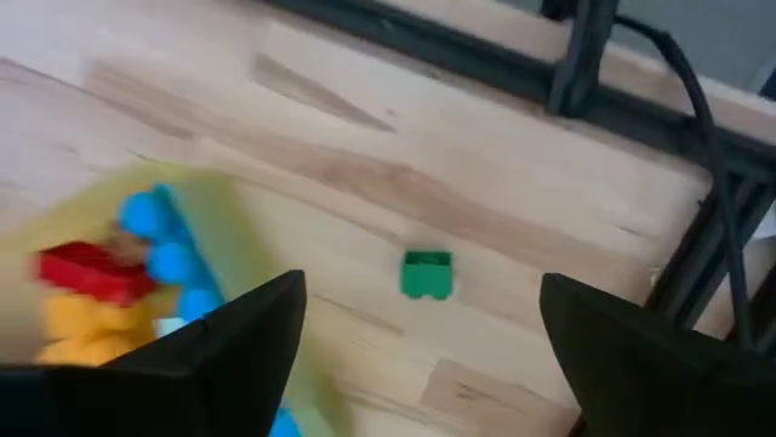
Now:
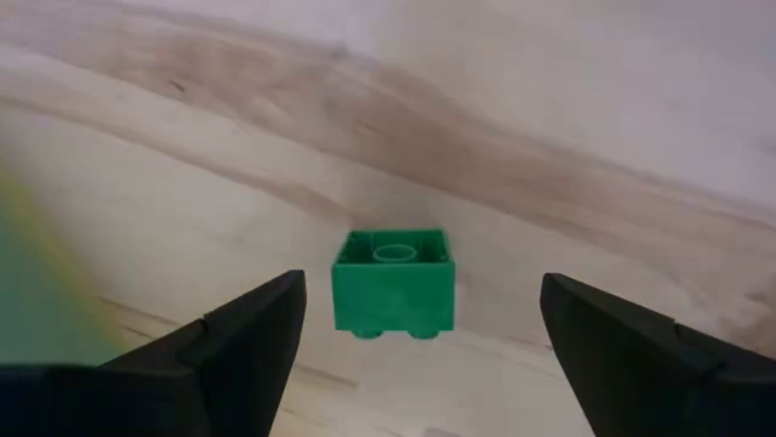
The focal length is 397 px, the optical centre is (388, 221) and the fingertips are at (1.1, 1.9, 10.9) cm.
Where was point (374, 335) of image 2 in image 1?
[418, 296]
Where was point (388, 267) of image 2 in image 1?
[423, 266]
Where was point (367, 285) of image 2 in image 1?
[414, 274]
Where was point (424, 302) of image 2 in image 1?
[439, 282]
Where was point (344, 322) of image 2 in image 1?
[405, 289]
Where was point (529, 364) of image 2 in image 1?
[497, 323]
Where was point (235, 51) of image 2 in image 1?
[358, 165]
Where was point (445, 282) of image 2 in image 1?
[447, 274]
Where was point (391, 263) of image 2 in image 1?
[424, 265]
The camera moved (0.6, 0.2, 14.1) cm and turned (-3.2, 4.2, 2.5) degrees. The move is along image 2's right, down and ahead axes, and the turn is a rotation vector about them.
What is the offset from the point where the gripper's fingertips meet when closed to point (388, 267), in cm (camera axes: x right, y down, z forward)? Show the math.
Same point in image 1: (423, 266)
Lens distortion: small
With the camera's turn undone = (423, 266) rotated by (3.2, -4.2, -2.5) degrees = (395, 243)
Parallax in y = 243 - 267 = -24 px
Pixels from centre = 243 - 221 = 22 px
Depth = (focal length × move down - pixels from centre × move ahead) / parallax = (397 × 0.2 - 22 × 14.1) / (-24) = (79.4 - 310.2) / (-24) = -230.8 / (-24) = 9.6 cm
Right of the camera = (x - centre x) × depth / focal length = (388 - 388) × 9.6 / 397 = 0.0 cm
Down from the camera = (y - centre y) × depth / focal length = (267 - 221) × 9.6 / 397 = 1.1 cm
From the fingertips = (right, down, depth) - fingertips = (0.0, 1.1, 9.6) - (1.1, 1.9, 10.9) = (-1.1, -0.8, -1.3) cm
Between the fingers? maybe
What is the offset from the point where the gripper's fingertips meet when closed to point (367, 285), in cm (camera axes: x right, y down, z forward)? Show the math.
Same point in image 1: (414, 274)
Lens distortion: small
With the camera's turn undone = (414, 274) rotated by (3.2, -4.2, -2.5) degrees = (387, 251)
Parallax in y = 251 - 285 = -34 px
Pixels from centre = 251 - 221 = 30 px
Depth = (focal length × move down - pixels from centre × move ahead) / parallax = (397 × 0.2 - 30 × 14.1) / (-34) = (79.4 - 423) / (-34) = -343.6 / (-34) = 10.1 cm
Right of the camera = (x - centre x) × depth / focal length = (367 - 388) × 10.1 / 397 = -0.5 cm
Down from the camera = (y - centre y) × depth / focal length = (285 - 221) × 10.1 / 397 = 1.6 cm
From the fingertips = (right, down, depth) - fingertips = (-0.5, 1.6, 10.1) - (1.1, 1.9, 10.9) = (-1.6, -0.3, -0.8) cm
Between the fingers? yes
